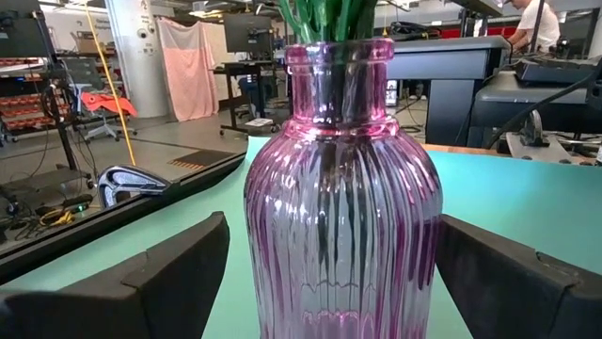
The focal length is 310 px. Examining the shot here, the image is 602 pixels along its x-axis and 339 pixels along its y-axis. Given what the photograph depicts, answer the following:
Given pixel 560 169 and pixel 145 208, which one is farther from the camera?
pixel 145 208

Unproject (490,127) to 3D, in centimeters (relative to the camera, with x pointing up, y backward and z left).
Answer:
(7.6, -51.2, -31.6)

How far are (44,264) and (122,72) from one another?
588.4 centimetres

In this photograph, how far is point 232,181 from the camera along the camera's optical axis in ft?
1.062

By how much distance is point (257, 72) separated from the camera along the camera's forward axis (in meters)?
3.711

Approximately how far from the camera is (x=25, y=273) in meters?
0.189

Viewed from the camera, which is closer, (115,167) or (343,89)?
(343,89)

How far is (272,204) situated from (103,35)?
6.330 meters

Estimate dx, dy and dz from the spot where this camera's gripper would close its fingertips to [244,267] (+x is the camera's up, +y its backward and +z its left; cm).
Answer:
(-4.1, -8.1, 4.8)

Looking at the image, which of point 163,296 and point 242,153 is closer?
point 163,296

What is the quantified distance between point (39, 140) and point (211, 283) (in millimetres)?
4748

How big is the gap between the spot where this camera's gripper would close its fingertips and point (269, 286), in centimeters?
3.0

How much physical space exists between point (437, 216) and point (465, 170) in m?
0.184

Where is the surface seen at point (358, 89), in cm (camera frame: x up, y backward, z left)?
(2.2, -8.0, -1.4)

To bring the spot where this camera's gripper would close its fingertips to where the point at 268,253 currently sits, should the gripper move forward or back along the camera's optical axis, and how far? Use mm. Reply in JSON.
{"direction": "back", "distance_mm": 19}

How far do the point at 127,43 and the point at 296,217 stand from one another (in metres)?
6.094

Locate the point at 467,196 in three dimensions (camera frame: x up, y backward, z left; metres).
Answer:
(-0.020, -0.247, -0.134)

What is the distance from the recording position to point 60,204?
2.274 metres

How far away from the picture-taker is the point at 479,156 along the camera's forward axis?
0.243 m

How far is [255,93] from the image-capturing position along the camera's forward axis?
4058mm

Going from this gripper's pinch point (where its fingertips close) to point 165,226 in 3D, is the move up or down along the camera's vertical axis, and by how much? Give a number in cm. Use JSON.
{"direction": "down", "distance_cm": 2.4}

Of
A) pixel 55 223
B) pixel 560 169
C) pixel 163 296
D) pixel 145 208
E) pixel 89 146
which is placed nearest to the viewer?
pixel 163 296

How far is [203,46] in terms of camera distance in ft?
16.893

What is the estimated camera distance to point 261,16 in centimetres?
350.6

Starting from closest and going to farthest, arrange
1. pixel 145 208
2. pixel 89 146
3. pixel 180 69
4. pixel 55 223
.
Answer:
pixel 145 208 → pixel 55 223 → pixel 89 146 → pixel 180 69

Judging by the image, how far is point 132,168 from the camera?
27.1 cm

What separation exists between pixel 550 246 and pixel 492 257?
6.14 inches
